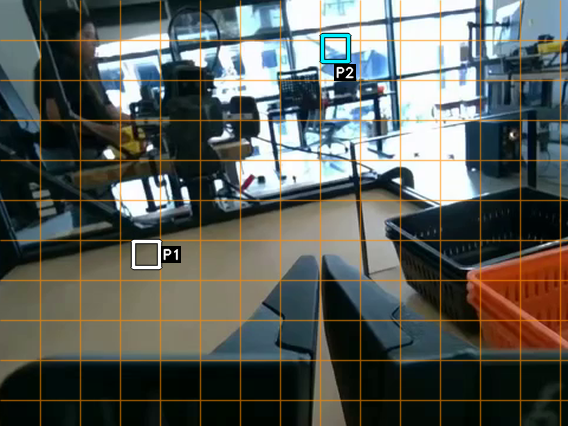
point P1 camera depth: 25.5 inches
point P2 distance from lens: 153.4 inches
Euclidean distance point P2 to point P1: 147.8 inches
